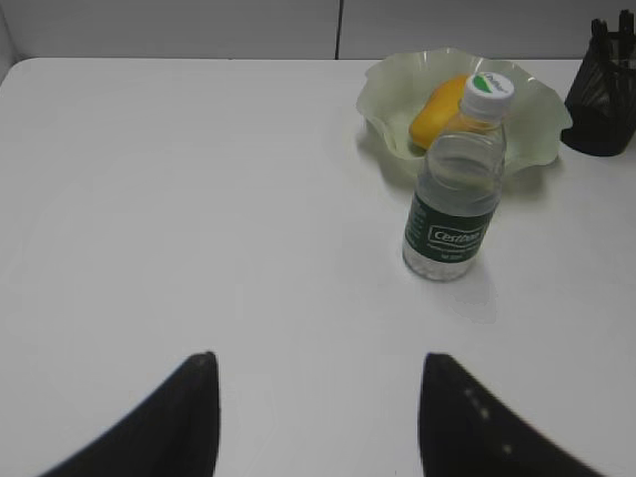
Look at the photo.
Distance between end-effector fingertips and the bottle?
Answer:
0.297 m.
